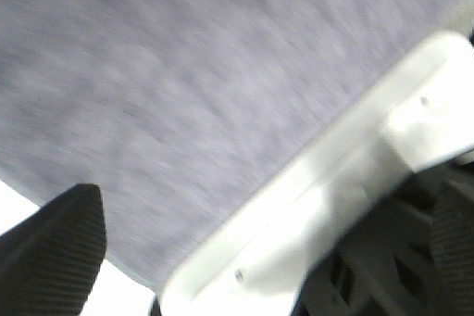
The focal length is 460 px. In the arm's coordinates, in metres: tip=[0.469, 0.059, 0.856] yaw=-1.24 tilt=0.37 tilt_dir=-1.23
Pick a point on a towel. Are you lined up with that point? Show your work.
Towel: pixel (207, 32)
Going straight down, the gripper lands at: (176, 75)
Offset right in the image: about 0.017 m
Offset up in the image: about 0.021 m
Image right, in the arm's axes = (cos(yaw), sin(yaw)) = (cos(-1.24), sin(-1.24)) = (0.325, -0.946)
Image up, in the arm's axes = (-sin(yaw), cos(yaw)) = (0.946, 0.325)
Move = offset right * image right + offset up * image up = 0.017 * (0.325, -0.946) + 0.021 * (0.946, 0.325) = (0.025, -0.009) m
Target = tip + move = (0.469, 0.059) + (0.025, -0.009) = (0.494, 0.050) m
Length of the move = sqrt(0.025^2 + (-0.009)^2) = 0.027 m
Lined up (within 0.02 m)? 0.027 >= 0.02, so no
